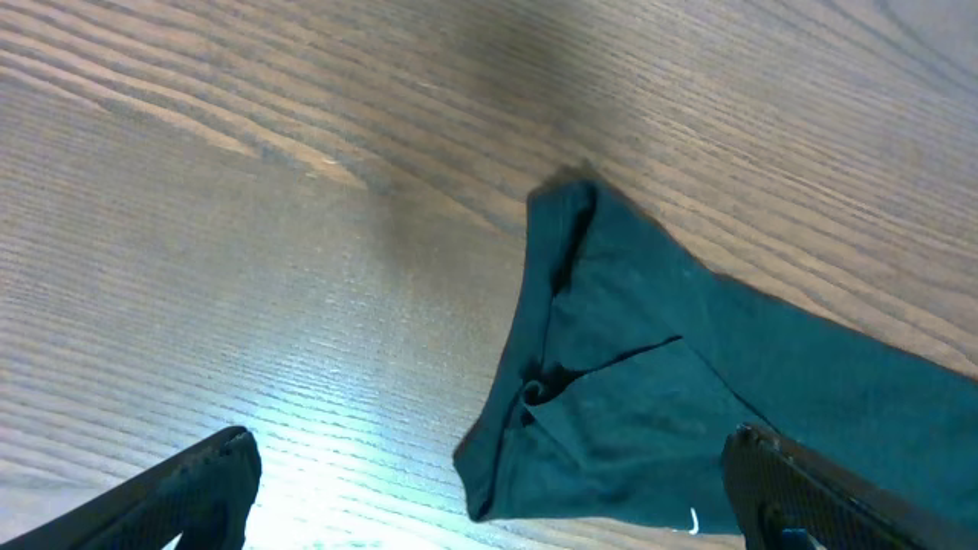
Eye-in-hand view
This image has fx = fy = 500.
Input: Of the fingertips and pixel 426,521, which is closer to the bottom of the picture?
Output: Pixel 426,521 is closer to the bottom edge than the fingertips.
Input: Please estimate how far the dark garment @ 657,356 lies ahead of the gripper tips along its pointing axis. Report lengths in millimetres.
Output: About 178mm, forward only.
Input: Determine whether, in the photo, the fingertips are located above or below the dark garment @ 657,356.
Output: In the photo, the fingertips are below the dark garment @ 657,356.
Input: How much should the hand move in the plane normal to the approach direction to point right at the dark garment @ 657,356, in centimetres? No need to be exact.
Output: It's 10cm right and 10cm down in the gripper's frame.
